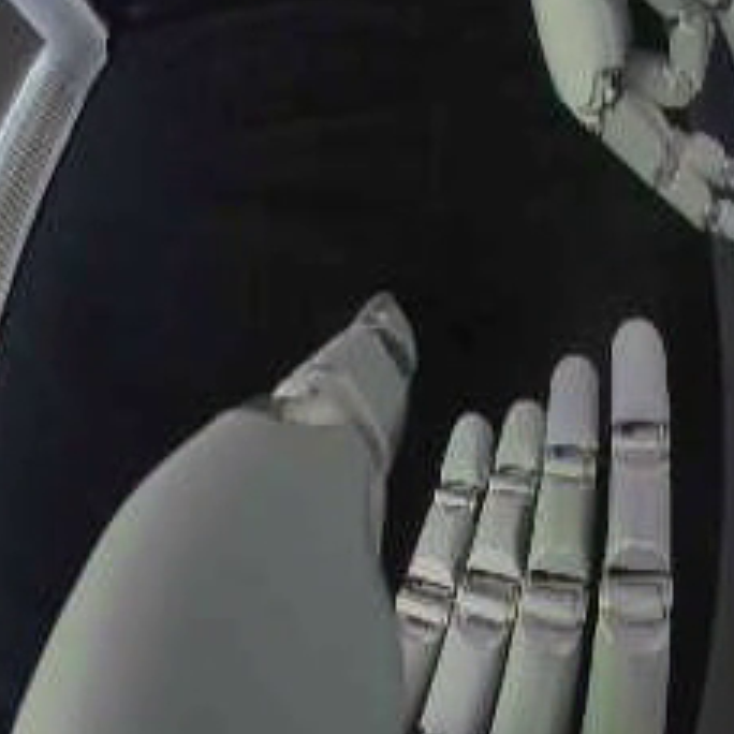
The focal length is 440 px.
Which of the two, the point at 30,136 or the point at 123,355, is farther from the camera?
the point at 30,136

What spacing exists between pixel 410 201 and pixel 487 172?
13.4 centimetres

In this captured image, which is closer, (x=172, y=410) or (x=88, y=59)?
(x=172, y=410)

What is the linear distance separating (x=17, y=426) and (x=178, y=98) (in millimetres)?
821

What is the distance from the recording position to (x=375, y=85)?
2.836 feet

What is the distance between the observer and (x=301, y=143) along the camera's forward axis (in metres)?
0.866

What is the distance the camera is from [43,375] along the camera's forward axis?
85.9cm

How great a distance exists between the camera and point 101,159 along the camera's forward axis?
1124 millimetres

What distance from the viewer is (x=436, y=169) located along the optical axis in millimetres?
739

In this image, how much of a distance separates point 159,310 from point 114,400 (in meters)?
0.168

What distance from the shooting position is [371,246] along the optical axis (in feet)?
2.362

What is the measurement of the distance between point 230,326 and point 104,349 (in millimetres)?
320

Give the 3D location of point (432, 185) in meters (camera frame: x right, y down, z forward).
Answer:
(0.112, -0.248, 0.727)

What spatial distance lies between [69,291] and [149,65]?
28.72 inches

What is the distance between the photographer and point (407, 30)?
904mm

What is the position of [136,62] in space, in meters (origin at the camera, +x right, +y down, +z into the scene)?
(-0.766, -0.899, 1.306)

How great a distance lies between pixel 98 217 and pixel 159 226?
0.882 feet

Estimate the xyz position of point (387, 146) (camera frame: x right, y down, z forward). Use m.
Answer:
(0.042, -0.329, 0.790)

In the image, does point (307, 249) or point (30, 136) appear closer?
point (307, 249)

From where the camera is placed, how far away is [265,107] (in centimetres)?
95.1

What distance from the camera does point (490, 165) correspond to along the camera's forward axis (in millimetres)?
705
